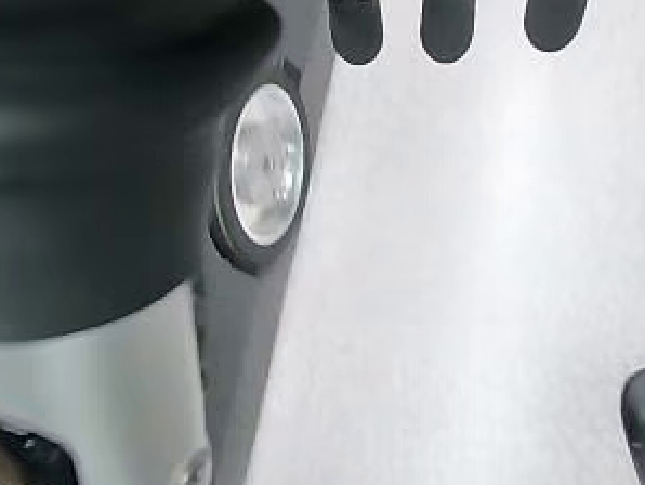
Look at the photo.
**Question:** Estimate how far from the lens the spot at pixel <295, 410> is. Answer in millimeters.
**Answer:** 664

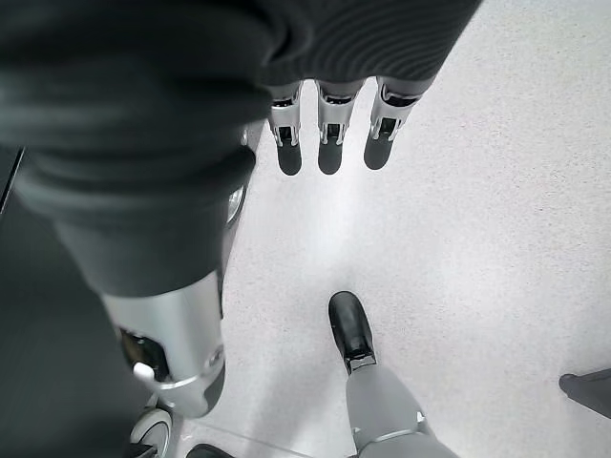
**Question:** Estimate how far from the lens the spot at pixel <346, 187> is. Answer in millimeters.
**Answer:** 602

